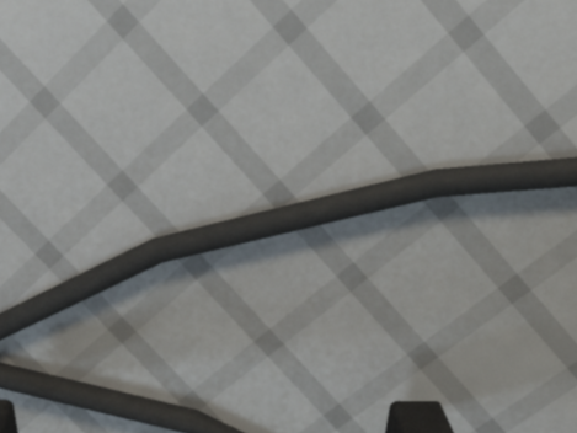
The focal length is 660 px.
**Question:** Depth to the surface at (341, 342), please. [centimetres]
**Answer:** 11.6cm

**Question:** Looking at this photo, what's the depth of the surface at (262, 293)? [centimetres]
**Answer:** 11.4cm

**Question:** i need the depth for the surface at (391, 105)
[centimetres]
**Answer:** 10.7cm

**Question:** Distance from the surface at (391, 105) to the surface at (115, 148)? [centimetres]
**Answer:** 4.5cm

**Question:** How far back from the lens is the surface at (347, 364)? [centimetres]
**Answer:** 11.7cm

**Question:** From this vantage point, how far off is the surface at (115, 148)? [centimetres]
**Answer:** 10.8cm

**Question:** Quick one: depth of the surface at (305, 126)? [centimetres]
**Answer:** 10.8cm

